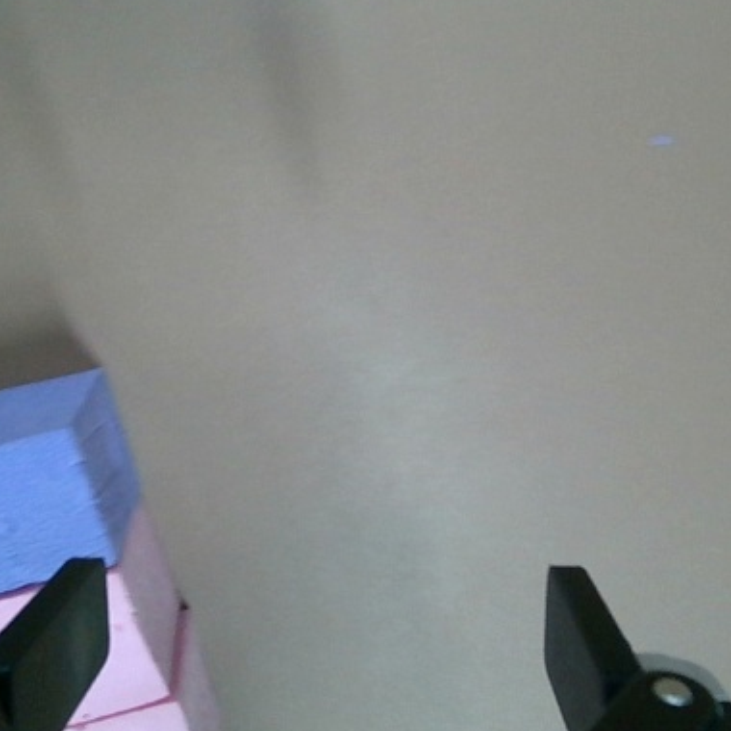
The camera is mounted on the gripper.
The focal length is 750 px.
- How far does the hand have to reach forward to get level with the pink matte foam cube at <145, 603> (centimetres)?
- About 12.6cm, forward only.
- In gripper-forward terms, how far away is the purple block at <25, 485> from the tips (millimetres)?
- About 91mm.
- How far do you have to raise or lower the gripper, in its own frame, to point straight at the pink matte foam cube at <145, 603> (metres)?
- Move the gripper 0.061m down.
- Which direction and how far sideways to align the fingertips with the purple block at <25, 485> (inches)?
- My estimate is 4.3in left.
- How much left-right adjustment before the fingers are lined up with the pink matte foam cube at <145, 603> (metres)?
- My estimate is 0.081m left.
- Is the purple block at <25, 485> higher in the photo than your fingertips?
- Yes.
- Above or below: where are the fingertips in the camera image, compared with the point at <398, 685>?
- The fingertips appear above the point at <398, 685> in the camera image.
